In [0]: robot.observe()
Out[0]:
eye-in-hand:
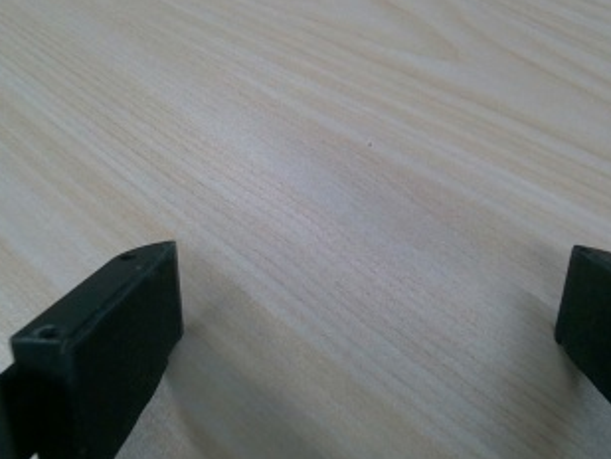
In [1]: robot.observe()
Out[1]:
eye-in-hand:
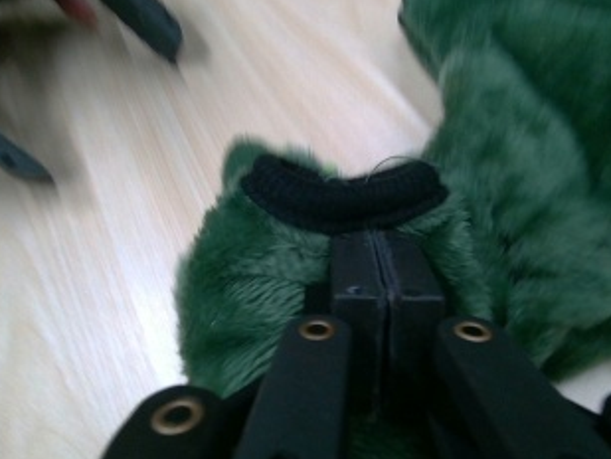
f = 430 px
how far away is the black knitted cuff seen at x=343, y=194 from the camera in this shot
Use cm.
Maybe 9.7 centimetres.

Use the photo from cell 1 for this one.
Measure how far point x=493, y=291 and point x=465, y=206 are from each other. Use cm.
Approximately 1.8 centimetres.

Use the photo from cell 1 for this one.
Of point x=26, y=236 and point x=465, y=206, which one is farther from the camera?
Point x=26, y=236 is further.

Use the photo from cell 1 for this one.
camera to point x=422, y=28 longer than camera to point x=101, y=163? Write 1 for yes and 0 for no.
0

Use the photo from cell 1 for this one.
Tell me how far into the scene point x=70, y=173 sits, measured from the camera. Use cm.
18.1 centimetres.

